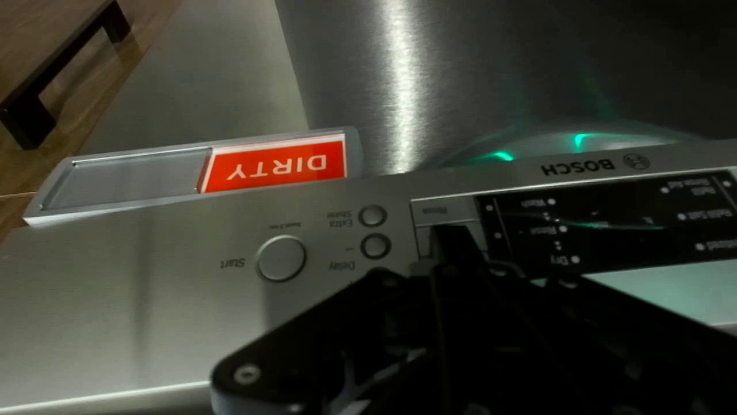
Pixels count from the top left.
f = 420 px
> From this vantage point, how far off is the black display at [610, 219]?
18.6 centimeters
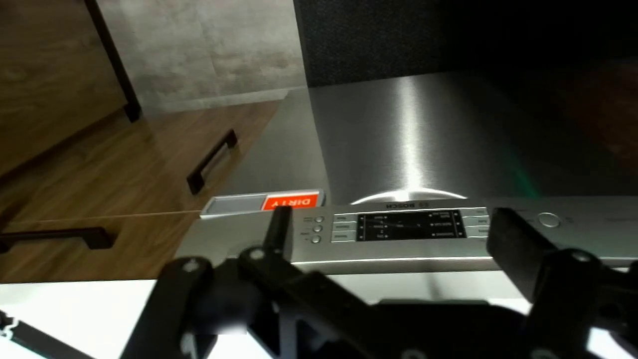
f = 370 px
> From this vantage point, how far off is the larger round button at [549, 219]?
40.0 centimeters
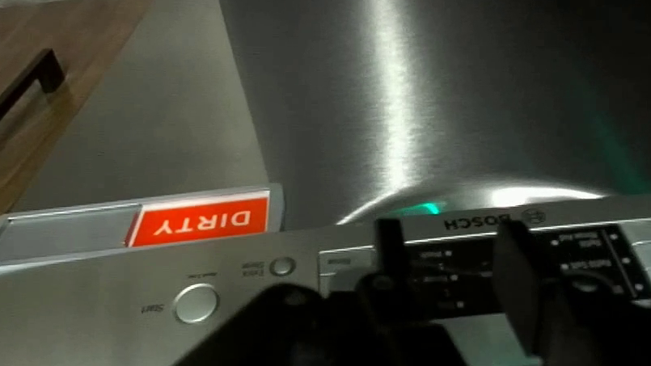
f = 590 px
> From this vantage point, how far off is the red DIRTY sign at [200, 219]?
34.7 centimeters
